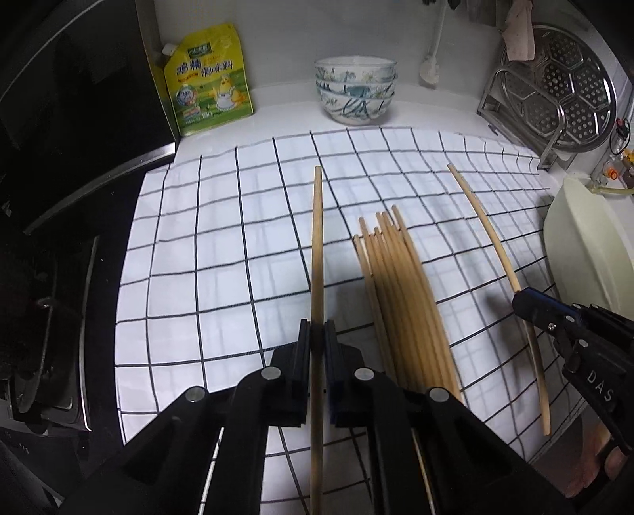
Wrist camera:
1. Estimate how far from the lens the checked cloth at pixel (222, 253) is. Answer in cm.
Around 20.2 cm.
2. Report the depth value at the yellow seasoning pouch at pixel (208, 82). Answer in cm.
Around 26.4 cm.
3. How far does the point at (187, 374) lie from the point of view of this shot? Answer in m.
Around 0.150 m.
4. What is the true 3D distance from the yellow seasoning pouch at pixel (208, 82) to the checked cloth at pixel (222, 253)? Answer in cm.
Around 28.7 cm.
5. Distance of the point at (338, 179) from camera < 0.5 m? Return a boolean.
True
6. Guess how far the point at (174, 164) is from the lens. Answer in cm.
Around 25.2 cm.
